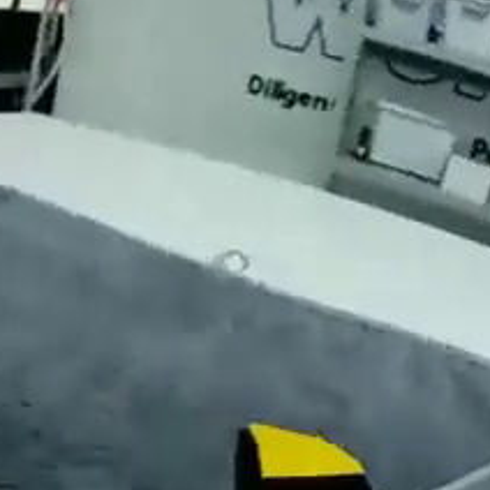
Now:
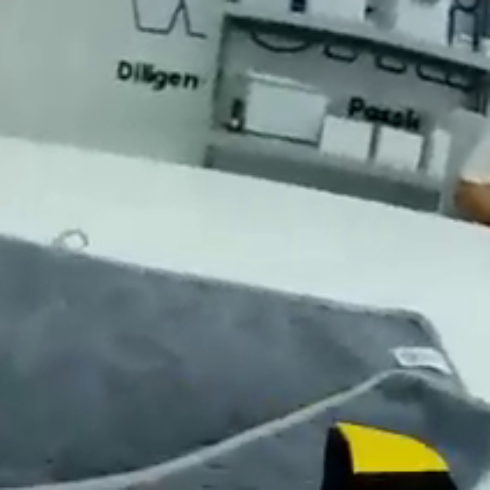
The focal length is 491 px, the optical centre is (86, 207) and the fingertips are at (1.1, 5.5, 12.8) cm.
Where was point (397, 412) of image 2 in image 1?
out of view
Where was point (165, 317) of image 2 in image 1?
[330, 355]
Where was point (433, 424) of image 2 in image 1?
out of view
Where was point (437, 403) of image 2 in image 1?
out of view
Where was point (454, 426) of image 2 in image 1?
out of view
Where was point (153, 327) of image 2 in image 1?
[320, 365]
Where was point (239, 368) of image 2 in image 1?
[404, 422]
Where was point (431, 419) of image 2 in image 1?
out of view
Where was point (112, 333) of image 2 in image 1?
[280, 369]
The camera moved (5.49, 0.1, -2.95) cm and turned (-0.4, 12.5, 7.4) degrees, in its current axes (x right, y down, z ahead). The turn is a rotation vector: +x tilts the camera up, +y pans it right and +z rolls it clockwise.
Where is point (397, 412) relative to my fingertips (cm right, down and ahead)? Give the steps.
In image 1: out of view, so can't triangulate
Depth ≈ 24.7 cm
Right of the camera ≈ 19.9 cm
Down from the camera ≈ 13.1 cm
Offset = (right, down, depth) - fingertips = (19.9, 13.1, 24.7) - (1.1, 5.5, 12.8) = (18.8, 7.6, 11.9) cm
Would the fingertips close on that exact spot? no
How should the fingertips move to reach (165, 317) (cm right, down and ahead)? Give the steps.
In image 1: (330, 355)
Lens distortion: too large to triangulate
Depth ≈ 36.1 cm
Right of the camera ≈ 6.0 cm
Down from the camera ≈ 8.4 cm
Offset = (right, down, depth) - fingertips = (6.0, 8.4, 36.1) - (1.1, 5.5, 12.8) = (4.9, 2.9, 23.3) cm
Would the fingertips close on that exact spot? no
